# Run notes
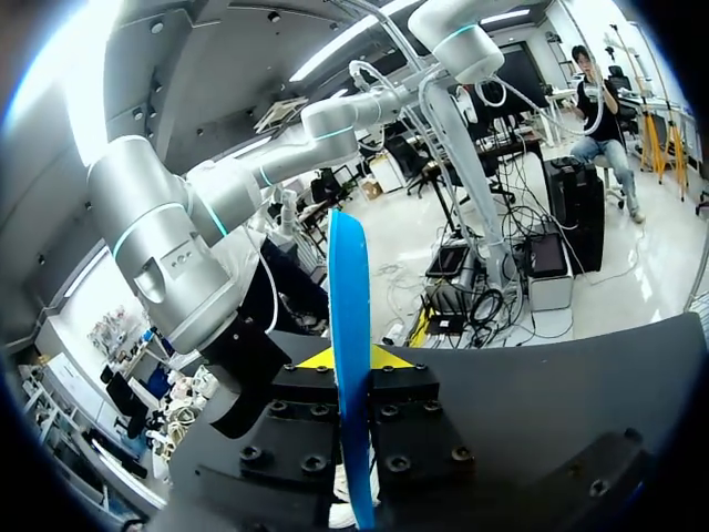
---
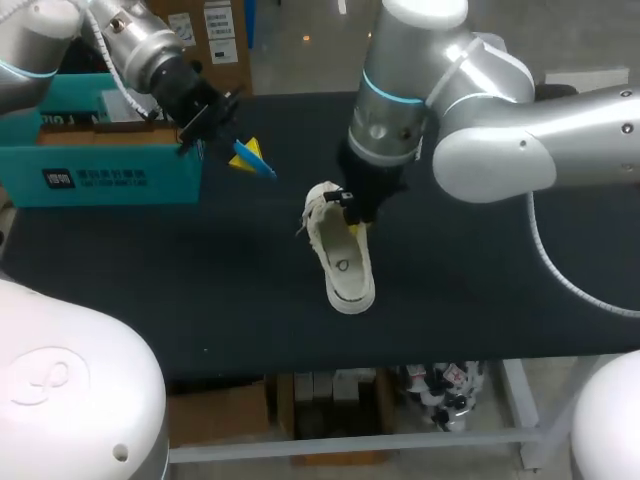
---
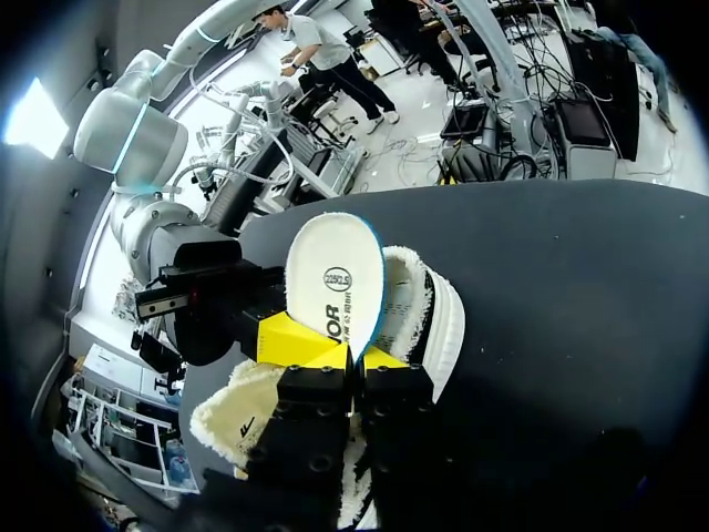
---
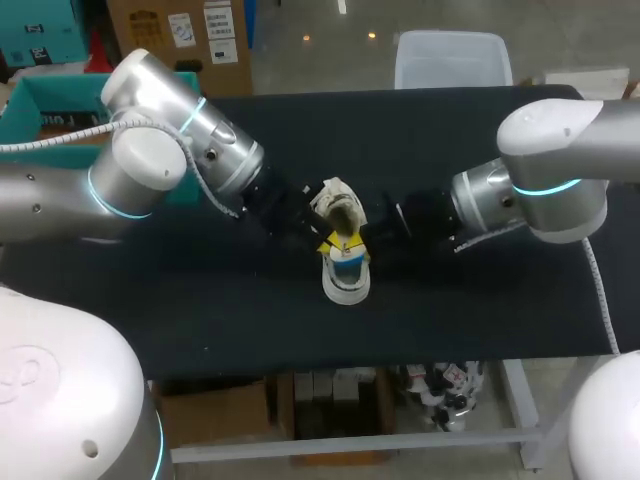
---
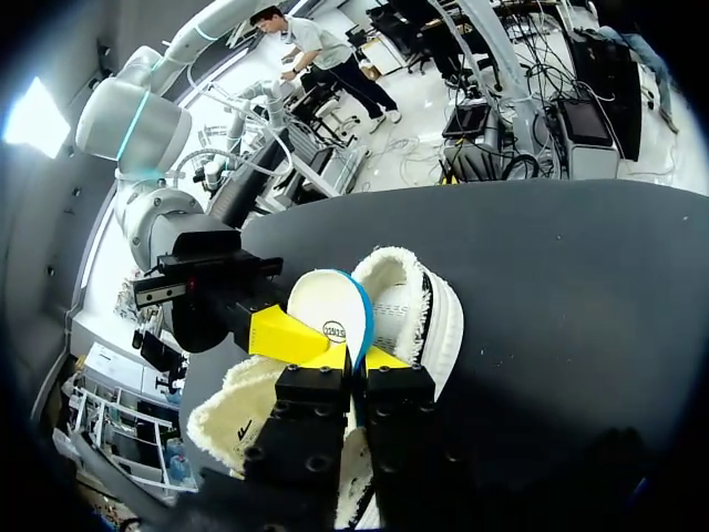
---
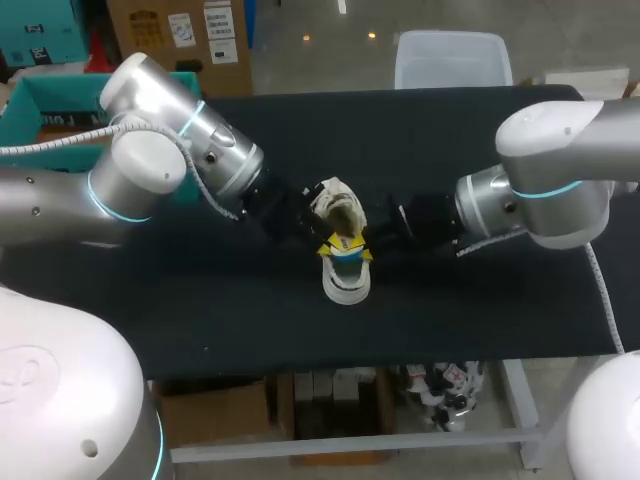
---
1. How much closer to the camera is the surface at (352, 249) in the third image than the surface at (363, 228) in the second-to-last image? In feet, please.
0.4 feet
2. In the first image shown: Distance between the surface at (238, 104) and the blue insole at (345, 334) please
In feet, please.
17.0 feet
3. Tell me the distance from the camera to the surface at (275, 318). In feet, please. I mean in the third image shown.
0.4 feet
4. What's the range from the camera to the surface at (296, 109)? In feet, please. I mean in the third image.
5.8 feet
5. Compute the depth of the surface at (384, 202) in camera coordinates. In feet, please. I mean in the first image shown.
13.0 feet
